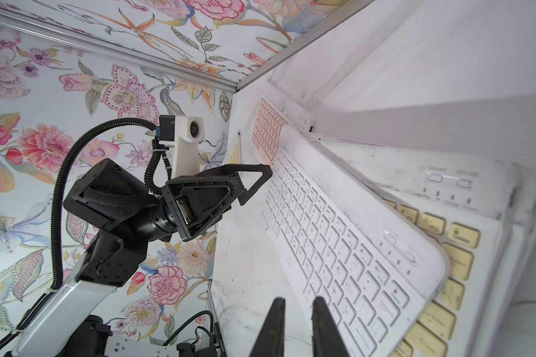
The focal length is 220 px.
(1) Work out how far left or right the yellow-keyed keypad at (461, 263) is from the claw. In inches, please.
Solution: 3.4 inches to the right.
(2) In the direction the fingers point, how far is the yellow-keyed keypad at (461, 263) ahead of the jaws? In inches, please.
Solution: 0.9 inches.
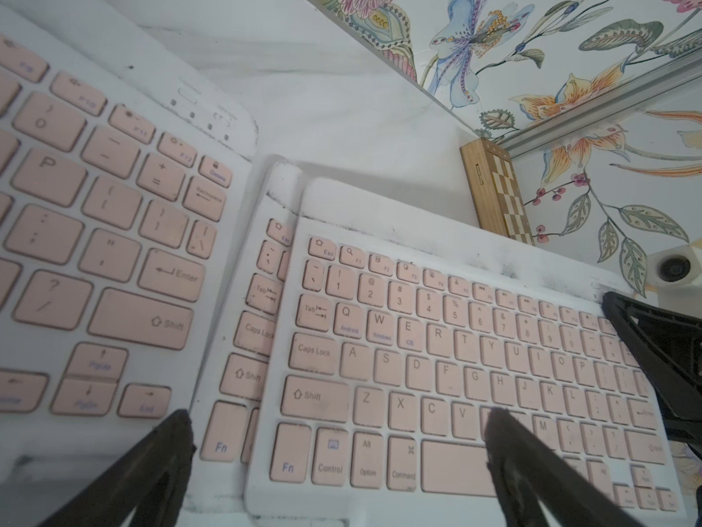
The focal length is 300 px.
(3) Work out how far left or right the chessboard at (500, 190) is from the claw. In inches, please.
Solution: 8.0 inches to the right.
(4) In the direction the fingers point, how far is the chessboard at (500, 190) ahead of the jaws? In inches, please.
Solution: 12.3 inches.
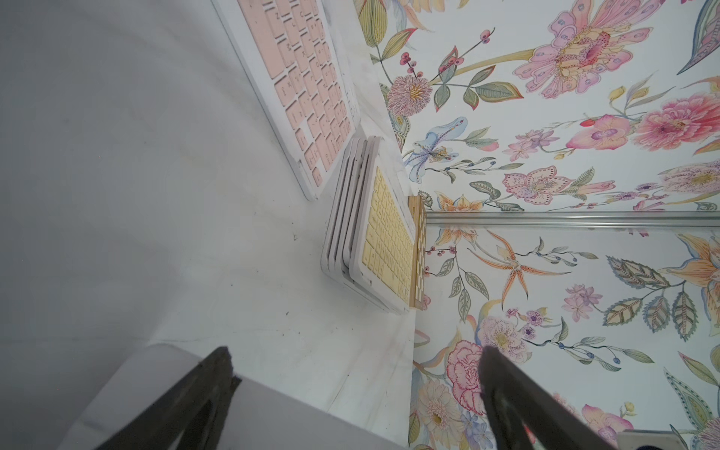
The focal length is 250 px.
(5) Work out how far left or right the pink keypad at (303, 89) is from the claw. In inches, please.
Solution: 1.6 inches to the left.
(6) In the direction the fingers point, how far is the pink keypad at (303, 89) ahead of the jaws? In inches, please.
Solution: 6.2 inches.
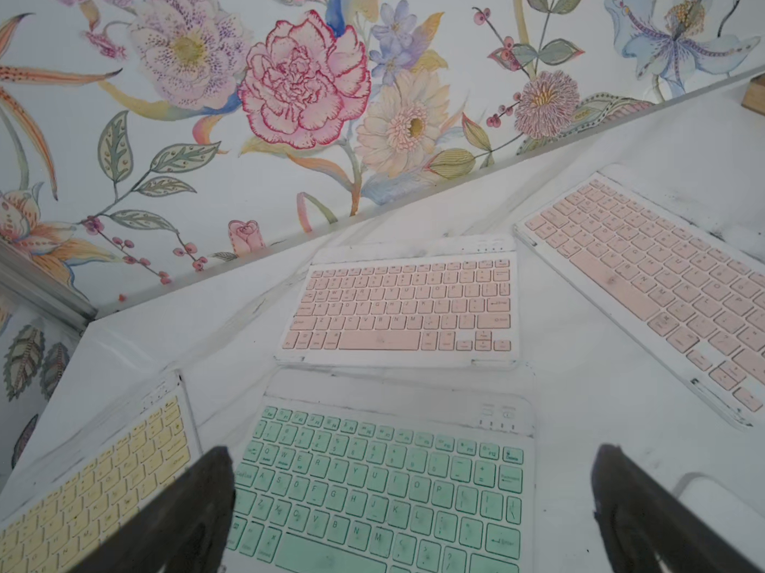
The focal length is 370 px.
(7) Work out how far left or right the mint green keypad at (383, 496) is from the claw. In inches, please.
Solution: 0.9 inches to the left.
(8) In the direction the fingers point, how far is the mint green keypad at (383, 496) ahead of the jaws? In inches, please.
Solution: 4.0 inches.
